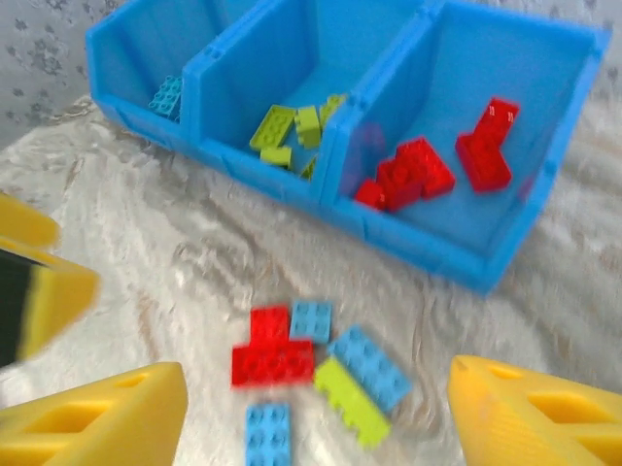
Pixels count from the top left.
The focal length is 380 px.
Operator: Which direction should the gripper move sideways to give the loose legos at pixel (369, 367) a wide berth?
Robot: left
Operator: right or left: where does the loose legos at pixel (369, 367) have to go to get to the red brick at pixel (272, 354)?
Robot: left
